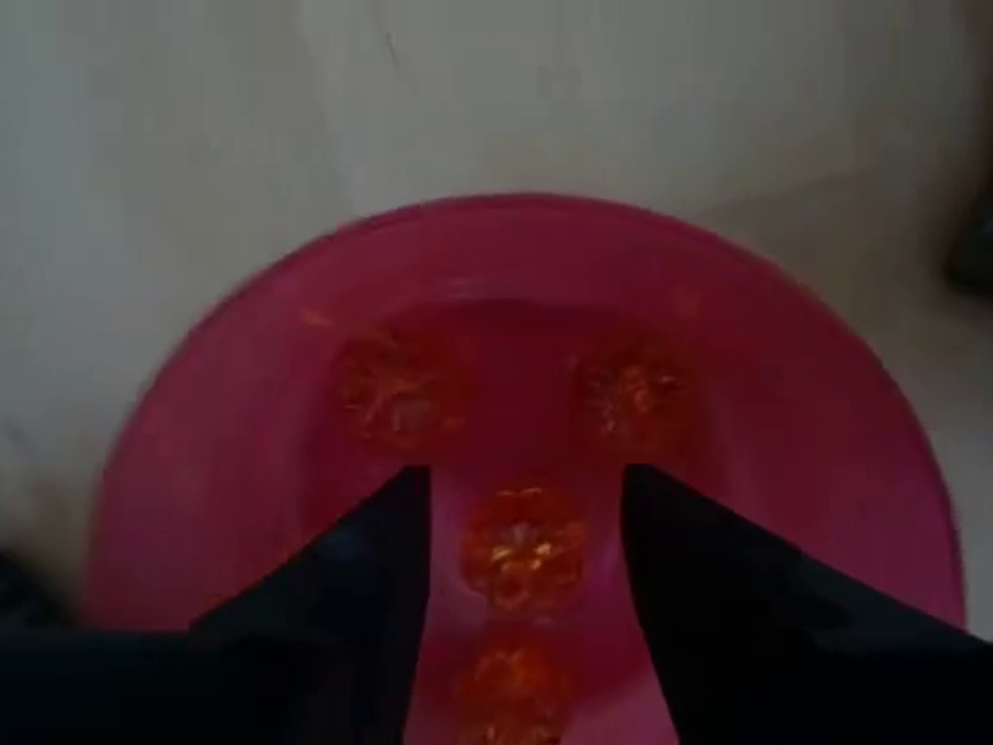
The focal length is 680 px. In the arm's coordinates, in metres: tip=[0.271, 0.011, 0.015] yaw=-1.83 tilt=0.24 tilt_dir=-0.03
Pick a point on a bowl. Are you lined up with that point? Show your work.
Bowl: at (505, 543)
Spot straight below the gripper: (513, 458)
Offset right in the image ≈ -0.002 m
Offset up in the image ≈ -0.017 m
Image right, in the arm's axes = (cos(yaw), sin(yaw)) = (cos(-1.83), sin(-1.83)) = (-0.256, -0.967)
Image up, in the arm's axes = (-sin(yaw), cos(yaw)) = (0.967, -0.256)
Move = offset right × image right + offset up × image up = -0.002 × (-0.256, -0.967) + (-0.017) × (0.967, -0.256) = (-0.016, 0.006) m
New position = tip + move = (0.271, 0.011) + (-0.016, 0.006) = (0.255, 0.017) m
Distance to move = √((-0.016)² + 0.006²) = 0.017 m
Lined up (within 0.02 m)? 0.017 < 0.02, so yes
